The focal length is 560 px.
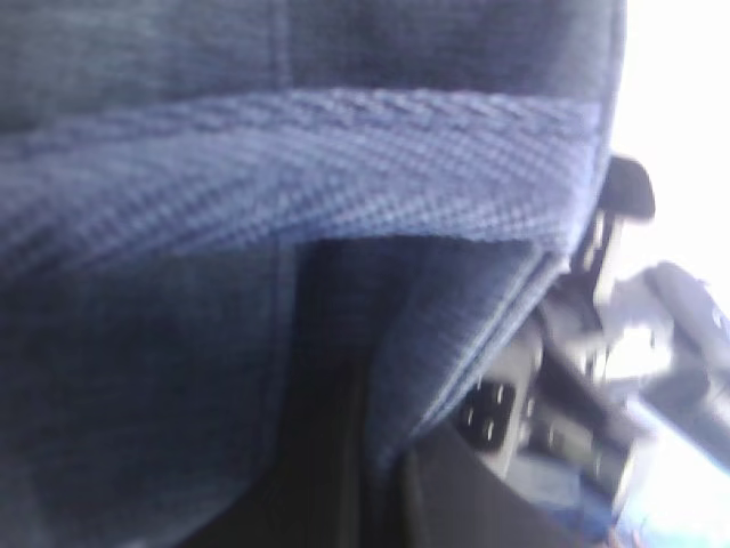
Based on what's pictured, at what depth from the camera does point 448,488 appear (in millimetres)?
73

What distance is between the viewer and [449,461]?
0.263ft

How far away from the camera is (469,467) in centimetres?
7.9

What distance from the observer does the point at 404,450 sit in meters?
0.084

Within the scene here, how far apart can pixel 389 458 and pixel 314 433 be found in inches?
0.48

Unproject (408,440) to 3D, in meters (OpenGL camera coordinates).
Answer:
(0.007, -0.028, -0.086)

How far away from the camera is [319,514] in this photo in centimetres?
6.7

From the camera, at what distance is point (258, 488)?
74 mm

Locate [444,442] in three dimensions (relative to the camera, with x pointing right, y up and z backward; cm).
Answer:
(1.2, -2.8, -8.5)

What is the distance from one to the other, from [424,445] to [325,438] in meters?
0.015

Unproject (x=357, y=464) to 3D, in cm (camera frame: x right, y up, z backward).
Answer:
(-0.1, -3.0, -8.2)

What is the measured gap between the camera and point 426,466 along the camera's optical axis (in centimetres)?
7.9

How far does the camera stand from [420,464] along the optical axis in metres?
0.079

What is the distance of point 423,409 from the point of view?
93 mm
